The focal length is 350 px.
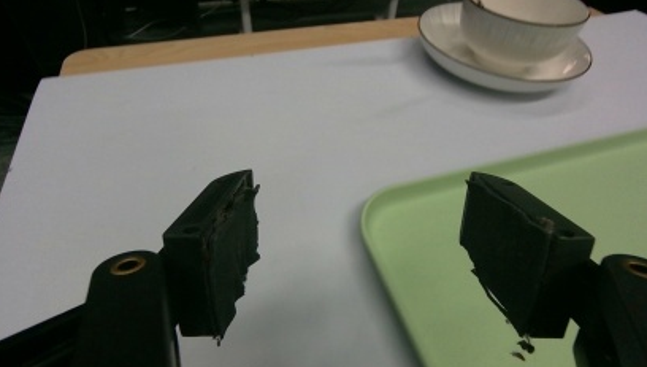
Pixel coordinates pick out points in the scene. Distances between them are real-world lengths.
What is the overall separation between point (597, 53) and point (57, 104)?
0.60 meters

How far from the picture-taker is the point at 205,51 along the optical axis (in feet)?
1.37

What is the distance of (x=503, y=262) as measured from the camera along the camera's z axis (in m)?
0.08

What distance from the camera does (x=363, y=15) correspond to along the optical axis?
2.00 m

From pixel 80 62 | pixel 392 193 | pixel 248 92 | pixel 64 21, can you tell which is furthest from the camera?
pixel 64 21

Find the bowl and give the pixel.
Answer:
[524,18]

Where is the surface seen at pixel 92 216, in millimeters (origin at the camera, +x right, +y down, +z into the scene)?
(-153, 22, 229)

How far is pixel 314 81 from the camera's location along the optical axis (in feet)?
1.15

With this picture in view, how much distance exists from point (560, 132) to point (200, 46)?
40.6 centimetres

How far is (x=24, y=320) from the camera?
18.3cm

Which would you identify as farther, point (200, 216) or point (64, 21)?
point (64, 21)

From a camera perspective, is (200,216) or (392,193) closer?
(200,216)

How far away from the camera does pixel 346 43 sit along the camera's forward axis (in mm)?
449

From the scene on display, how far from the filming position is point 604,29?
0.48 meters

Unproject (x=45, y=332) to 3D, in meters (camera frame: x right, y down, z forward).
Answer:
(-0.049, 0.026, 0.061)

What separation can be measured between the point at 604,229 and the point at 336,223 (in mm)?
188

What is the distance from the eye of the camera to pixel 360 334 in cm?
18.4

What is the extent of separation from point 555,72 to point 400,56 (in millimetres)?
159
